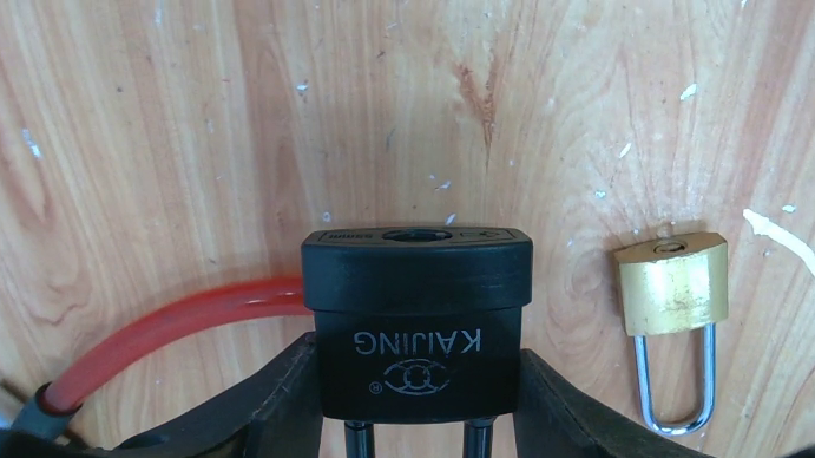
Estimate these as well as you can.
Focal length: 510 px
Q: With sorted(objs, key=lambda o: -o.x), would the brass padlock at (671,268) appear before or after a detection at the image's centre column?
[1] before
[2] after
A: [1]
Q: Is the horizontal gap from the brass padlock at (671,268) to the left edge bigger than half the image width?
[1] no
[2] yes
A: [2]
